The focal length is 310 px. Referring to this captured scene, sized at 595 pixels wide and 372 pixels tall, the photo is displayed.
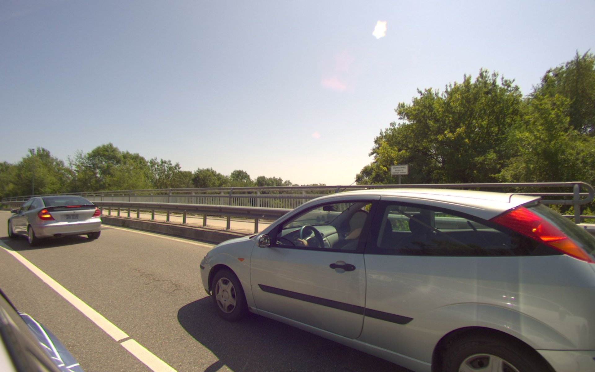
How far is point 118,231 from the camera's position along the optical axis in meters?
11.6

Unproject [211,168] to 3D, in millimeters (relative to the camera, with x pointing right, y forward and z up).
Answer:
(-18621, 70619, 3641)

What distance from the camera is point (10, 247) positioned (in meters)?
8.70

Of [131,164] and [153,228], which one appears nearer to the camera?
[153,228]

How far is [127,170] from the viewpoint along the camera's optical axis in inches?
1889

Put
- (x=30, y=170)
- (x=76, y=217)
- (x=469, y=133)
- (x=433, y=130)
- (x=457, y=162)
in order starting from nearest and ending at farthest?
(x=76, y=217)
(x=457, y=162)
(x=469, y=133)
(x=433, y=130)
(x=30, y=170)

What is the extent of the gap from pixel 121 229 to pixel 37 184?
4153 centimetres

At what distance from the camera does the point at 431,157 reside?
2498 centimetres

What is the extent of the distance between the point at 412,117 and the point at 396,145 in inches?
111

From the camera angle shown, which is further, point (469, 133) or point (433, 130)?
point (433, 130)

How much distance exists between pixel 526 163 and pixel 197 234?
49.2ft

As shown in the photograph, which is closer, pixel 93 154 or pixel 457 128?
pixel 457 128

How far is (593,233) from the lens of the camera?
8.42 ft

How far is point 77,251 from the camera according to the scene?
25.5ft

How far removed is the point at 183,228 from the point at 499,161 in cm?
1780

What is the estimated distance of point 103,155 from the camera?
46200 mm

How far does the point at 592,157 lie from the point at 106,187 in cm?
5100

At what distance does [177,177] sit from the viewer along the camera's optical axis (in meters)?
56.8

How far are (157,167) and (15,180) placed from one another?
2209cm

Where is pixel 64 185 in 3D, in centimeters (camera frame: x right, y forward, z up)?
(-3922, 5316, -12)

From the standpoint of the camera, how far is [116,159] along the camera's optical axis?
47.0m

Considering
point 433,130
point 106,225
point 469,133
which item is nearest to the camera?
point 106,225

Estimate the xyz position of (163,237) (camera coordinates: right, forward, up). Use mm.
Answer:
(-4131, 9862, -1619)
